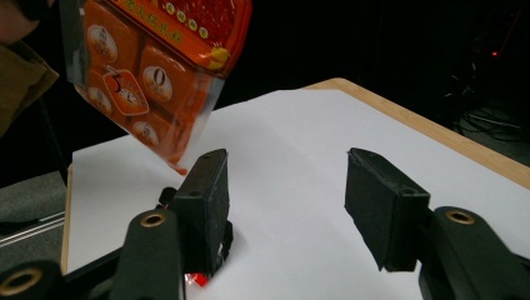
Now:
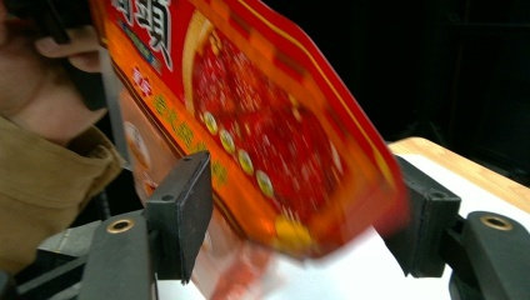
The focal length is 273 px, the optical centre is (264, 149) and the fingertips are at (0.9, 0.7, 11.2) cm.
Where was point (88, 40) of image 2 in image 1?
out of view
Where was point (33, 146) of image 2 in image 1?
out of view
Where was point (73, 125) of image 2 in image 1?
[15, 32]
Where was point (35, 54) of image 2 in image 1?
out of view
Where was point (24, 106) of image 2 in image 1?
out of view
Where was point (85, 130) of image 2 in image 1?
[24, 37]
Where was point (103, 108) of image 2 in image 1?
[37, 19]
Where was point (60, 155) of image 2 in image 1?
[6, 55]
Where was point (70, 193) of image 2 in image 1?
[10, 94]
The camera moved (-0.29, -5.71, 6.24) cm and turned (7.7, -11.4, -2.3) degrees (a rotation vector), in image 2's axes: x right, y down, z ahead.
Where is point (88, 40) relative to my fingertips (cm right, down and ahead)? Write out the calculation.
In image 1: out of view, so can't triangulate
Depth ≈ 19.1 cm
Right of the camera ≈ -12.5 cm
Down from the camera ≈ -7.7 cm
From the fingertips = (right, down, depth) - fingertips = (-12.5, -7.7, 19.1) - (0.9, 0.7, 11.2) = (-13.4, -8.4, 7.9) cm
Would closing now pinch that exact spot? no
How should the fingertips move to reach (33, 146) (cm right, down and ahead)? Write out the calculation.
In image 1: out of view, so can't triangulate
Depth ≈ 22.3 cm
Right of the camera ≈ -19.1 cm
Down from the camera ≈ -0.2 cm
From the fingertips = (right, down, depth) - fingertips = (-19.1, -0.2, 22.3) - (0.9, 0.7, 11.2) = (-20.0, -0.9, 11.1) cm
Would closing now pinch that exact spot? no
